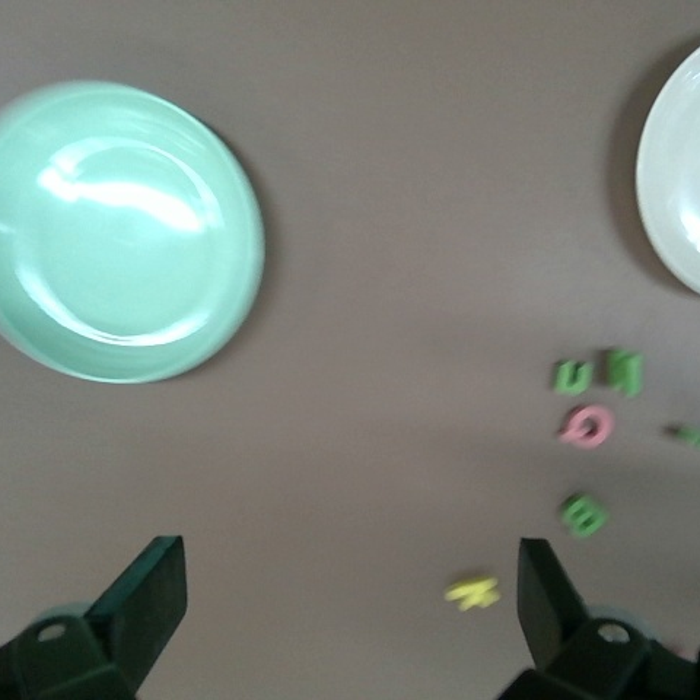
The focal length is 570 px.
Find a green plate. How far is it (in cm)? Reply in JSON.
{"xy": [108, 222], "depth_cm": 39.7}
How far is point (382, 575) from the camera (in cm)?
46.4
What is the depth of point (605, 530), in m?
0.469
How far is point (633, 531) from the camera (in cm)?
47.1
